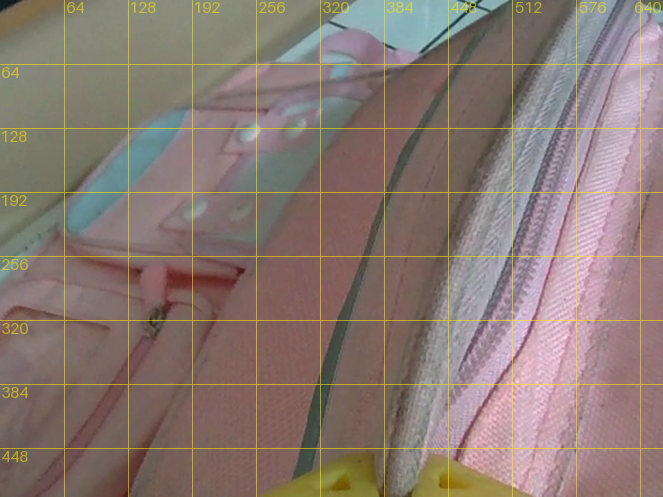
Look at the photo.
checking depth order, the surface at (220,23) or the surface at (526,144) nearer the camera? surface at (526,144)
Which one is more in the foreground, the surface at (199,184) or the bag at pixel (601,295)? bag at pixel (601,295)
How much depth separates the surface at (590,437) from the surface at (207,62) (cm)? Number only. 38.0
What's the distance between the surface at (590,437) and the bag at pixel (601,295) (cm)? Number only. 3.1
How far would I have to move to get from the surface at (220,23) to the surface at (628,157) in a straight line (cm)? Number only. 41.6
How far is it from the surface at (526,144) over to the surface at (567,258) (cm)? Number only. 2.7
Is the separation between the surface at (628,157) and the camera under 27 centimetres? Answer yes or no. yes
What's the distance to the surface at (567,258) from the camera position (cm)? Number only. 11.3
